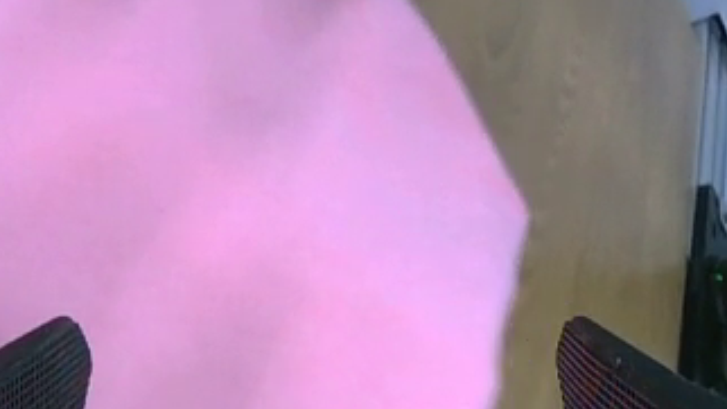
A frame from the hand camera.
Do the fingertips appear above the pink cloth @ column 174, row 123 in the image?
No.
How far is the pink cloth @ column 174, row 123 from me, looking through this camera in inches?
Looks like 8.3 inches.
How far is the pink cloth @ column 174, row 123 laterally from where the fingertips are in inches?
About 1.4 inches left, I think.
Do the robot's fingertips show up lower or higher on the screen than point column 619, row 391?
In the photo, the robot's fingertips appear higher than point column 619, row 391.
